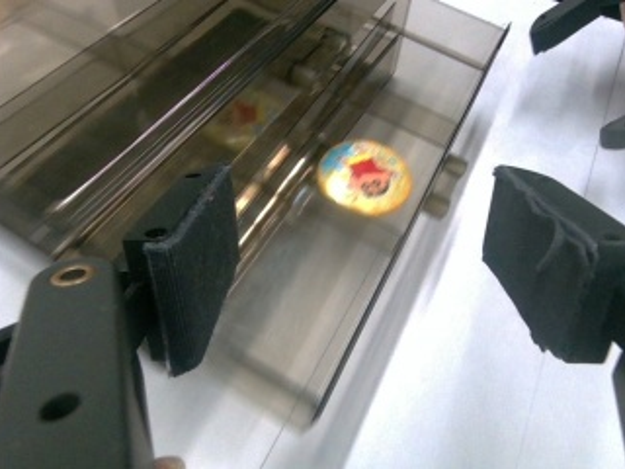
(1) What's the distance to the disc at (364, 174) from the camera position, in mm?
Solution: 196 millimetres
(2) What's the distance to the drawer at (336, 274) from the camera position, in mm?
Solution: 212 millimetres
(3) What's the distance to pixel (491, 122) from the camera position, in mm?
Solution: 277 millimetres
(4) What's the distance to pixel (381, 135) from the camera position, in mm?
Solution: 264 millimetres
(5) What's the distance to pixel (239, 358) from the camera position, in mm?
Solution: 190 millimetres
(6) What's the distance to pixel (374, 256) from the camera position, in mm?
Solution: 219 millimetres
